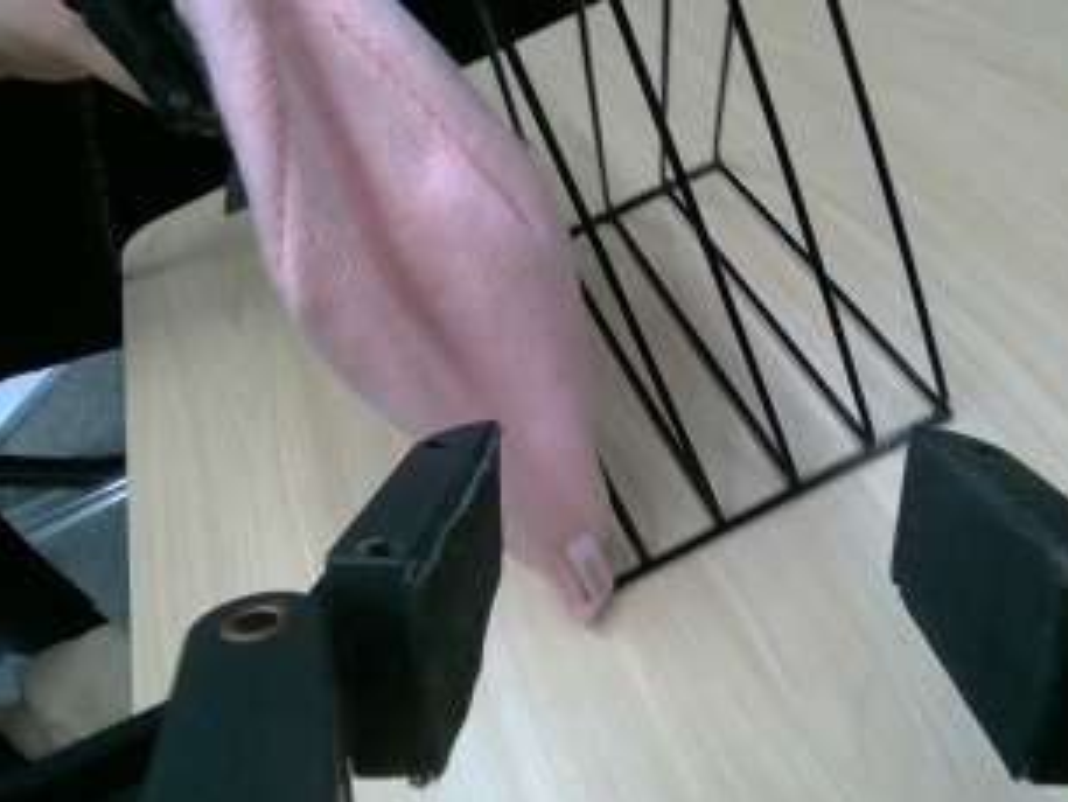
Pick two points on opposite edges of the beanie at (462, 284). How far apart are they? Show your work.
True size ~ 6.5 cm
Opposite edges: (312, 335), (568, 250)
Size in the image = sqrt((568 - 312)**2 + (335 - 250)**2) = 270 px
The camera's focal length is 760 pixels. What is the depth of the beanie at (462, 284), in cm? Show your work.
Distance from the camera = focal length * true size / size in the image = 760 * 6.5 / 270 = 18.3 cm
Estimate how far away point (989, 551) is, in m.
0.08
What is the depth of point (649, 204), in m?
0.39
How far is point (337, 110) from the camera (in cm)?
17.4
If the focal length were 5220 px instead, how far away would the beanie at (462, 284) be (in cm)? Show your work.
Distance from the camera = focal length * true size / size in the image = 5220 * 6.5 / 270 = 125.7 cm
